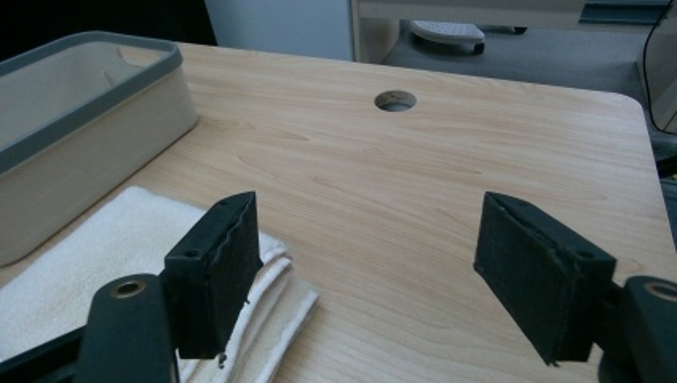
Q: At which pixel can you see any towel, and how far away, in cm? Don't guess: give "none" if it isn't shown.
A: (x=98, y=257), 21.0 centimetres
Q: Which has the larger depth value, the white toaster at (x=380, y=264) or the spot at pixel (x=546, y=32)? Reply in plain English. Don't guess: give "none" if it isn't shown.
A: none
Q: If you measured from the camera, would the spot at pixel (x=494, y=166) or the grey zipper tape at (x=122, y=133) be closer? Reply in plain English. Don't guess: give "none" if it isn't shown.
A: none
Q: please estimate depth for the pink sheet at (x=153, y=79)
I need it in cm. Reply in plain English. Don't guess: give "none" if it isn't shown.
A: none
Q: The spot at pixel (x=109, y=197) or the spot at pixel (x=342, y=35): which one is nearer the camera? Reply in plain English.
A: Of the spot at pixel (x=109, y=197) and the spot at pixel (x=342, y=35), nearest the camera position is the spot at pixel (x=109, y=197).
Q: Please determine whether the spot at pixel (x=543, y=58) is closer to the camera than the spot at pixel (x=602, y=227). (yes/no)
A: No
